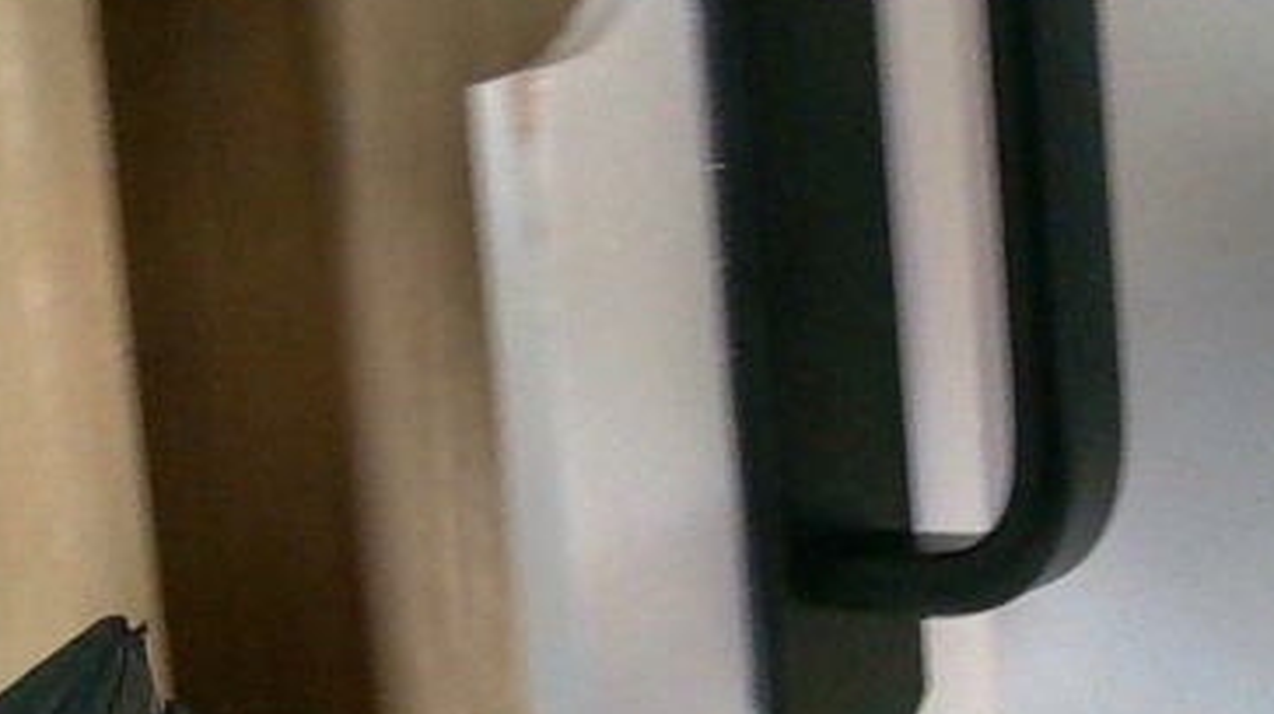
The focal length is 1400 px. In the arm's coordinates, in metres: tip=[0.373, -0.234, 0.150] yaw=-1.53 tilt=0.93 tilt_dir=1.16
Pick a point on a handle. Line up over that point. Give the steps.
Handle: pixel (845, 579)
Where the gripper would land: (1040, 575)
Error right in the picture ≈ -0.022 m
Error up in the picture ≈ -0.005 m
Picture right, in the arm's axes = (cos(yaw), sin(yaw)) = (cos(-1.53), sin(-1.53)) = (0.041, -0.999)
Picture up, in the arm's axes = (-sin(yaw), cos(yaw)) = (0.999, 0.041)
Move = error right * picture right + error up * picture up = -0.022 * (0.041, -0.999) + (-0.005) * (0.999, 0.041) = (-0.006, 0.022) m
Target = tip + move = (0.373, -0.234) + (-0.006, 0.022) = (0.367, -0.212) m
Distance to move = sqrt((-0.006)^2 + 0.022^2) = 0.023 m
Lined up already (within 0.02 m)? 0.023 >= 0.02, so no
